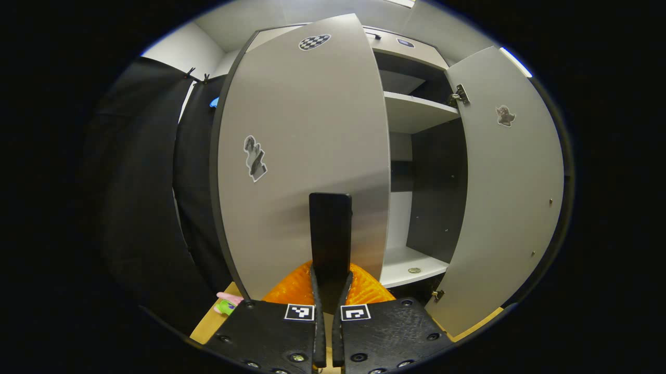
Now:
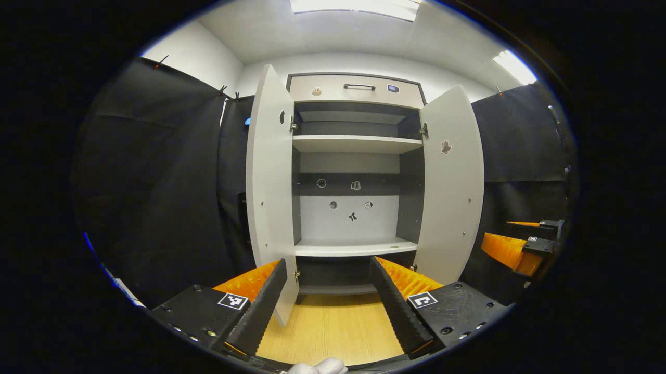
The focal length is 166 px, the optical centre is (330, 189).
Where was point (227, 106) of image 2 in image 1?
[193, 89]
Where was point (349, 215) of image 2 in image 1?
hidden
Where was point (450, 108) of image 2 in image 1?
[490, 66]
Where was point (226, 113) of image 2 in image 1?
[191, 97]
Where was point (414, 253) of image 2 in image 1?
[440, 278]
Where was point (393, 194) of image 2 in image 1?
[405, 190]
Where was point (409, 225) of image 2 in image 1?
[432, 234]
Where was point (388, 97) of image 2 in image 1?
[402, 50]
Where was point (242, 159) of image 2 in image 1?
[204, 149]
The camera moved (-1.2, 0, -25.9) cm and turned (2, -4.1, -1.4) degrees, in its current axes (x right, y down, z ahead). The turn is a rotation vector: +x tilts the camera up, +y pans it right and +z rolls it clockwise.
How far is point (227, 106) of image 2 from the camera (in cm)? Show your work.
Match in image 1: (193, 89)
Lens distortion: too large to triangulate
Depth by eye ≈ 89.6 cm
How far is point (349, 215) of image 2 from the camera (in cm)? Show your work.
Match in image 1: hidden, so can't triangulate
Depth by eye ≈ 79.6 cm
